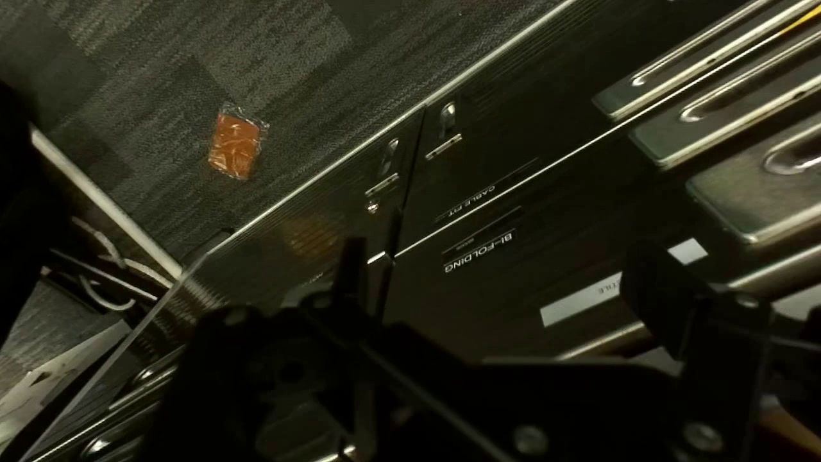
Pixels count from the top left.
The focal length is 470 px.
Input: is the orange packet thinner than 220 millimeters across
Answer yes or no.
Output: yes
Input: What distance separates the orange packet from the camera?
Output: 1129 millimeters
